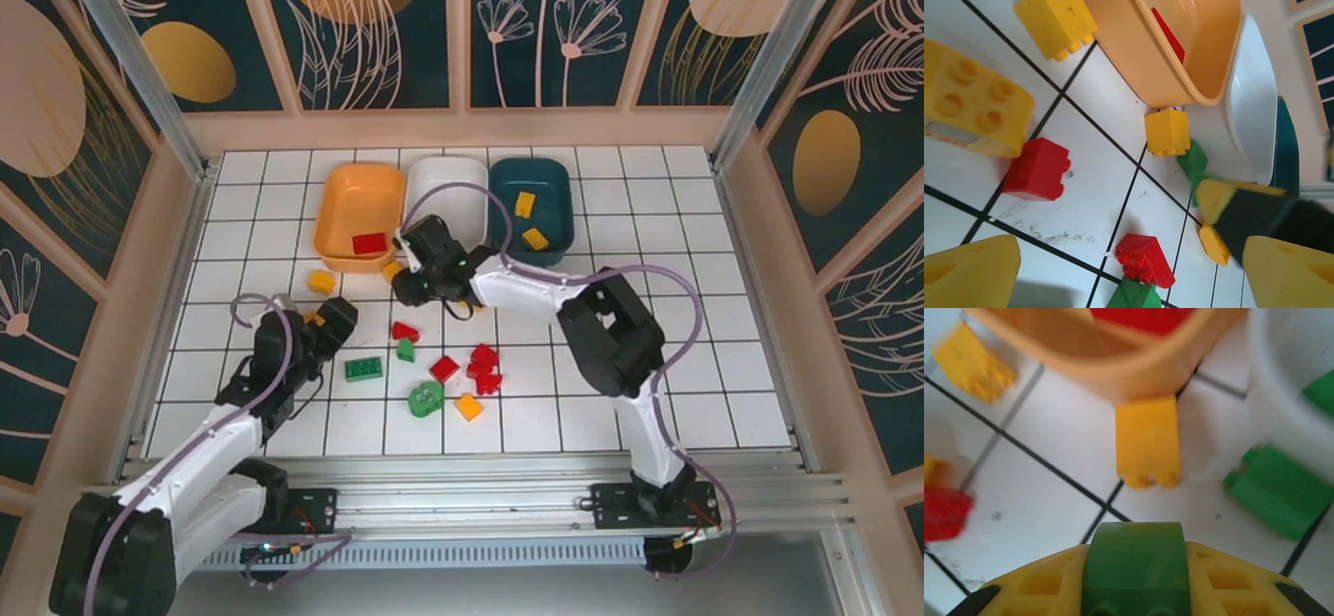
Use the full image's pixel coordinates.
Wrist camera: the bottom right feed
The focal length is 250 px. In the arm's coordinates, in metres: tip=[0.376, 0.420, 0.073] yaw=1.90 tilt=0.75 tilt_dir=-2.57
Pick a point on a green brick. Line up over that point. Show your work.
Green brick: pixel (1134, 554)
Spot straight below the gripper: (1134, 558)
Error right in the image ≈ 0.004 m
Error up in the image ≈ 0.003 m
Image right, in the arm's axes = (cos(yaw), sin(yaw)) = (cos(1.90), sin(1.90)) = (-0.323, 0.946)
Image up, in the arm's axes = (-sin(yaw), cos(yaw)) = (-0.946, -0.323)
Move = error right · image right + error up · image up = 0.004 · (-0.323, 0.946) + 0.003 · (-0.946, -0.323) = (-0.004, 0.003) m
New position = tip + move = (0.376, 0.420) + (-0.004, 0.003) = (0.372, 0.423) m
Distance to move = √((-0.004)² + 0.003²) = 0.005 m
Already lined up (within 0.02 m)? 0.005 < 0.02, so yes
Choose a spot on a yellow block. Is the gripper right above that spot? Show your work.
Yellow block: pixel (1147, 440)
Spot straight below the gripper: (1134, 558)
Error right in the image ≈ 0.004 m
Error up in the image ≈ 0.054 m
Image right, in the arm's axes = (cos(yaw), sin(yaw)) = (cos(1.90), sin(1.90)) = (-0.323, 0.946)
Image up, in the arm's axes = (-sin(yaw), cos(yaw)) = (-0.946, -0.323)
Move = error right · image right + error up · image up = 0.004 · (-0.323, 0.946) + 0.054 · (-0.946, -0.323) = (-0.052, -0.014) m
New position = tip + move = (0.376, 0.420) + (-0.052, -0.014) = (0.324, 0.406) m
Distance to move = √((-0.052)² + (-0.014)²) = 0.054 m
Lined up (within 0.02 m)? 0.054 ≥ 0.02, so no
